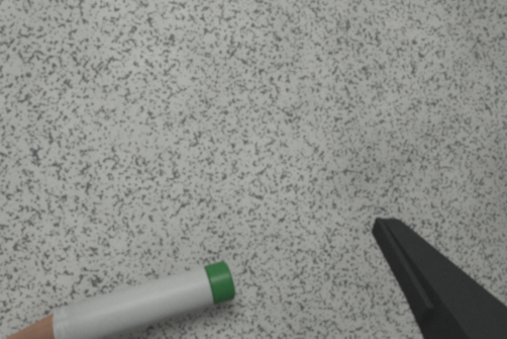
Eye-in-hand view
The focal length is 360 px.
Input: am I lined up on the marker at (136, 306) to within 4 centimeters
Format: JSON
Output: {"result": false}
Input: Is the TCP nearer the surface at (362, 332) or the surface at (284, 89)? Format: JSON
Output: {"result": "surface at (284, 89)"}
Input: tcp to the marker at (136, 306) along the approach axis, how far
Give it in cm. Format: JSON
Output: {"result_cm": 2.1}
